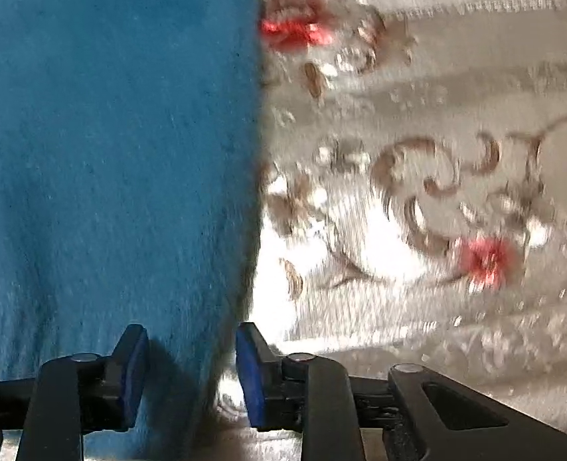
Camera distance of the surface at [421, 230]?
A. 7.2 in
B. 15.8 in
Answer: A
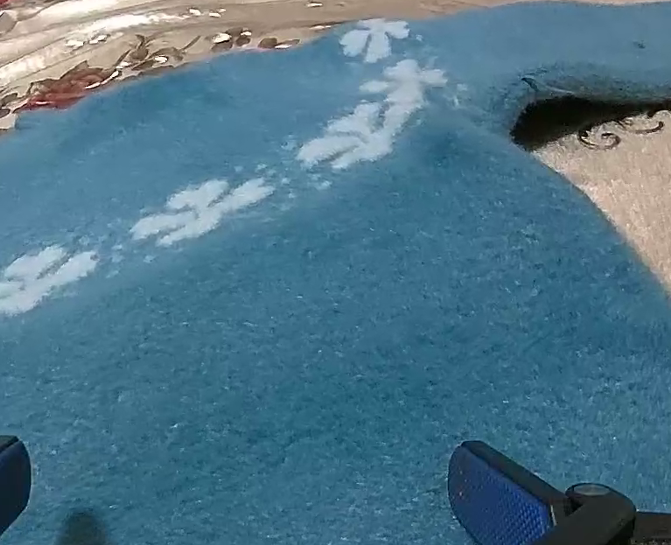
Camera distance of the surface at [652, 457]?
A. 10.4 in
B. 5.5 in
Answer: B
